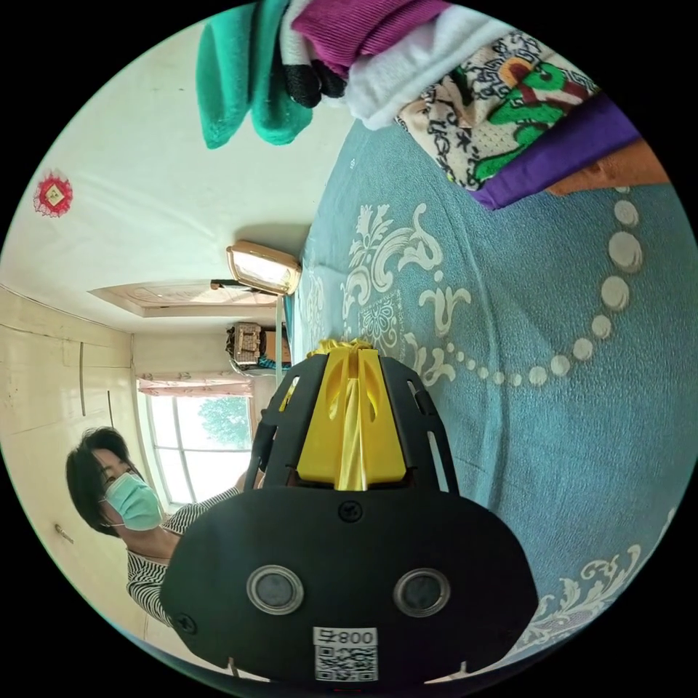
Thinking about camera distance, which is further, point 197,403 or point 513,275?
point 197,403

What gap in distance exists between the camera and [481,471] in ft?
0.434

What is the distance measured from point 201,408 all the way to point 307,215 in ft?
13.657

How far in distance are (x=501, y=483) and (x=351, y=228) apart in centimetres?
47.4

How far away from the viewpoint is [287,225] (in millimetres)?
813

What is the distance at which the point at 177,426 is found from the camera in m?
3.099

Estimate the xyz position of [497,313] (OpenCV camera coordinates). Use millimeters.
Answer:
(112, -31, 130)

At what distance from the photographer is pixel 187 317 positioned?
216.9cm

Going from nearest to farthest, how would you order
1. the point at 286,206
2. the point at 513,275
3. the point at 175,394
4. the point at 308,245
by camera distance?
the point at 513,275 < the point at 286,206 < the point at 308,245 < the point at 175,394

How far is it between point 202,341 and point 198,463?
266.0 centimetres

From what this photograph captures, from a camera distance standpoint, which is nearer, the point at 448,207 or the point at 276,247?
the point at 448,207

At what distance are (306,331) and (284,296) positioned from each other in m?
0.669

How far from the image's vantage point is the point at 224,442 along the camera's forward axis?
3.502 meters

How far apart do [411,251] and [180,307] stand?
3.021 meters

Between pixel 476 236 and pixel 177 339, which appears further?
pixel 177 339

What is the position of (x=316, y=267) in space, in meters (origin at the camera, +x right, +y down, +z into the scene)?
(-0.127, -0.311, 0.683)

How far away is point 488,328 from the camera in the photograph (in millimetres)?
139

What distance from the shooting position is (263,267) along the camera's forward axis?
41.29 inches

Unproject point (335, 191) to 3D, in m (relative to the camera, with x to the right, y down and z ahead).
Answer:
(-0.048, -0.468, 0.475)

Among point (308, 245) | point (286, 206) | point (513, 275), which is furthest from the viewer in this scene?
point (308, 245)

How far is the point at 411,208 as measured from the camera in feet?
0.687

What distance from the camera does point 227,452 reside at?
138.93 inches

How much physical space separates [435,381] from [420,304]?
8.7 cm
